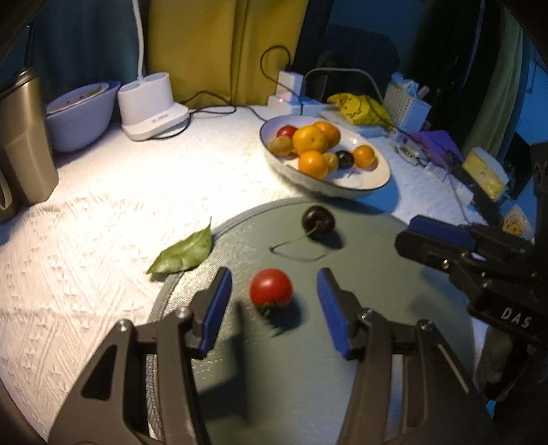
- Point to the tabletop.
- (113, 212)
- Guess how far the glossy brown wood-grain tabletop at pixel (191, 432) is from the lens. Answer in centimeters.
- Not in view.
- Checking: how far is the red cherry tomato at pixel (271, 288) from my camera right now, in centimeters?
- 11.8 cm.
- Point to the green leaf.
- (183, 253)
